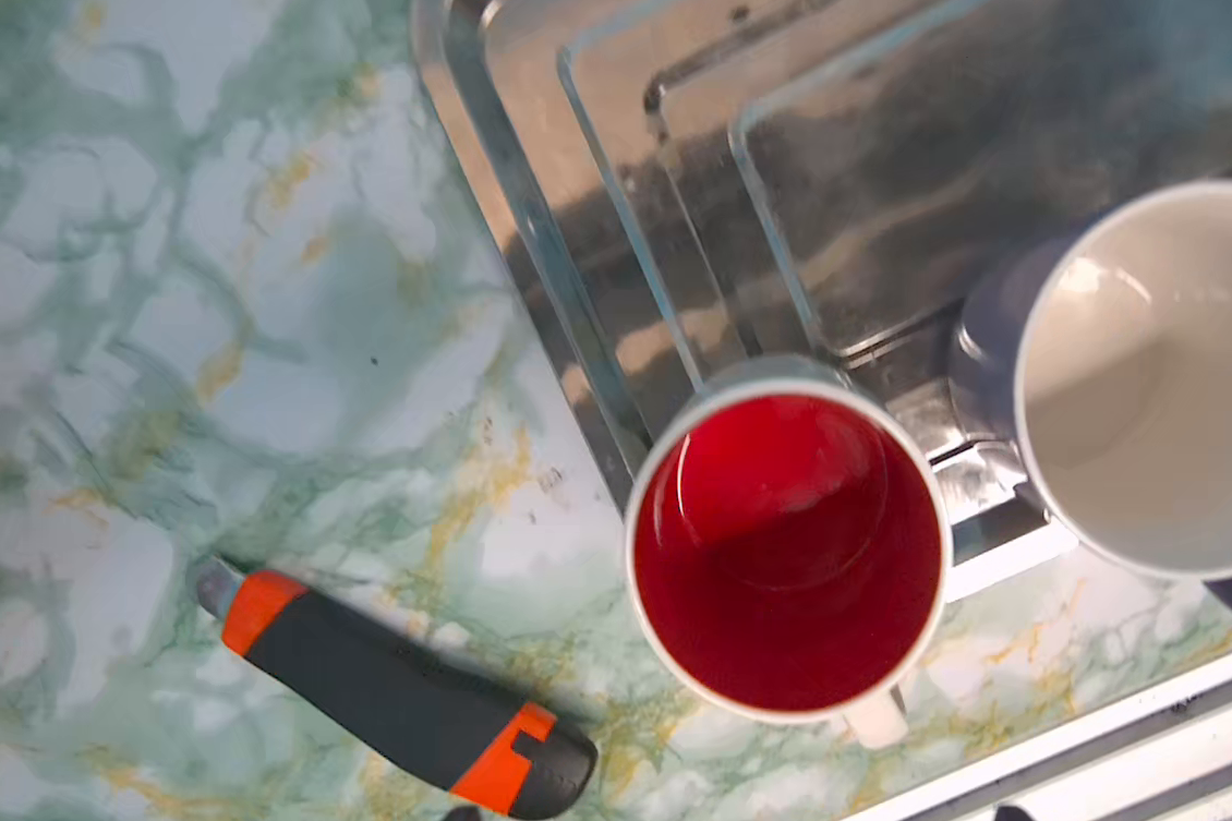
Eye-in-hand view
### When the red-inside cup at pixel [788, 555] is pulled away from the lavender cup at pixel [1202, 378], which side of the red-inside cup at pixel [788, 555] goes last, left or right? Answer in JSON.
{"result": "right"}

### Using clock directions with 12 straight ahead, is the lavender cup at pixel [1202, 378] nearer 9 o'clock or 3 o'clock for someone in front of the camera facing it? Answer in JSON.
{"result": "9 o'clock"}

